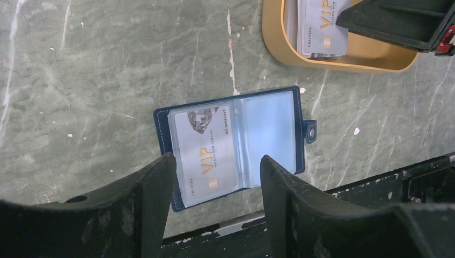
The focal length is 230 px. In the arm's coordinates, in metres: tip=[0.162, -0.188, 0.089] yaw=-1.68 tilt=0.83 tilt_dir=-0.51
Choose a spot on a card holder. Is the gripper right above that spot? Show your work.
Card holder: at (220, 133)
Spot straight below the gripper: (190, 139)
Offset right in the picture ≈ 0.031 m
Offset up in the picture ≈ 0.004 m
Picture right, in the arm's axes = (cos(yaw), sin(yaw)) = (cos(-1.68), sin(-1.68)) = (-0.109, -0.994)
Picture up, in the arm's axes = (-sin(yaw), cos(yaw)) = (0.994, -0.109)
Move = offset right * picture right + offset up * picture up = 0.031 * (-0.109, -0.994) + 0.004 * (0.994, -0.109) = (0.001, -0.031) m
New position = tip + move = (0.162, -0.188) + (0.001, -0.031) = (0.163, -0.219) m
Length of the move = sqrt(0.001^2 + (-0.031)^2) = 0.031 m
Lined up (within 0.02 m)? 0.031 >= 0.02, so no
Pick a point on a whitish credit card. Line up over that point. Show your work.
Whitish credit card: at (324, 36)
Spot straight below the gripper: (190, 139)
Offset right in the picture ≈ 0.129 m
Offset up in the picture ≈ 0.099 m
Picture right, in the arm's axes = (cos(yaw), sin(yaw)) = (cos(-1.68), sin(-1.68)) = (-0.109, -0.994)
Picture up, in the arm's axes = (-sin(yaw), cos(yaw)) = (0.994, -0.109)
Move = offset right * picture right + offset up * picture up = 0.129 * (-0.109, -0.994) + 0.099 * (0.994, -0.109) = (0.084, -0.139) m
New position = tip + move = (0.162, -0.188) + (0.084, -0.139) = (0.246, -0.327) m
Length of the move = sqrt(0.084^2 + (-0.139)^2) = 0.162 m
Lined up before moving (within 0.02 m)? 0.162 >= 0.02, so no
